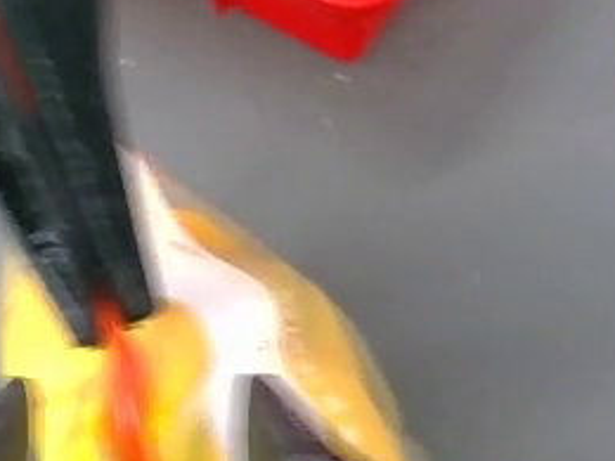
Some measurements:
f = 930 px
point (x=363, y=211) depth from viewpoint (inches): 14.9
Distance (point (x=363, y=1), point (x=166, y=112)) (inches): 4.4
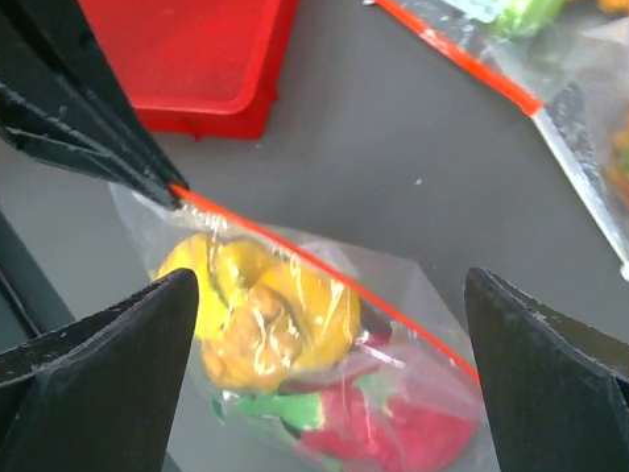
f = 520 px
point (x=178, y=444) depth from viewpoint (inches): 16.6
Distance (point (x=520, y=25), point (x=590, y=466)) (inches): 16.4
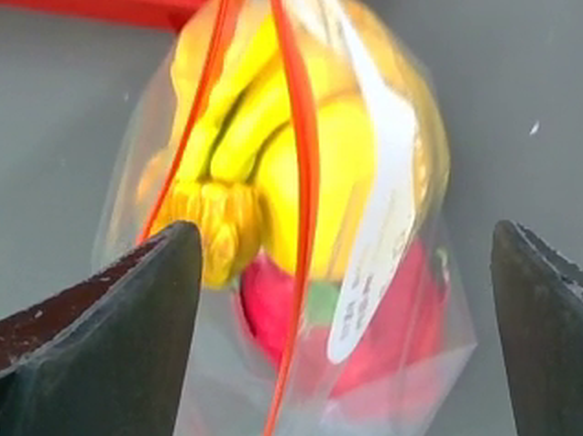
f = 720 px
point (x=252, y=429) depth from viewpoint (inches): 15.3
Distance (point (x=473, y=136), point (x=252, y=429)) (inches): 7.9
